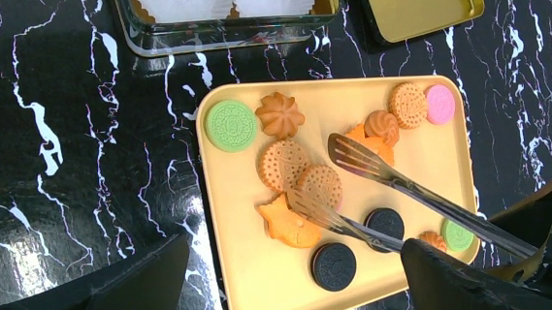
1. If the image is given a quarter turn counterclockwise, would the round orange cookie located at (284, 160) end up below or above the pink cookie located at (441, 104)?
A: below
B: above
A
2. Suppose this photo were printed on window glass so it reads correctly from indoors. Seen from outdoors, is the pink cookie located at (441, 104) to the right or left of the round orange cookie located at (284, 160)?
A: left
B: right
A
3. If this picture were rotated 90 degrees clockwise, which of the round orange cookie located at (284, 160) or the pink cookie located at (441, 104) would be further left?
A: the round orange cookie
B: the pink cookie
A
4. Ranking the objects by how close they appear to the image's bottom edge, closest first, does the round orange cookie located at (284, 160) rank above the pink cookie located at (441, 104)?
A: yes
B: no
A
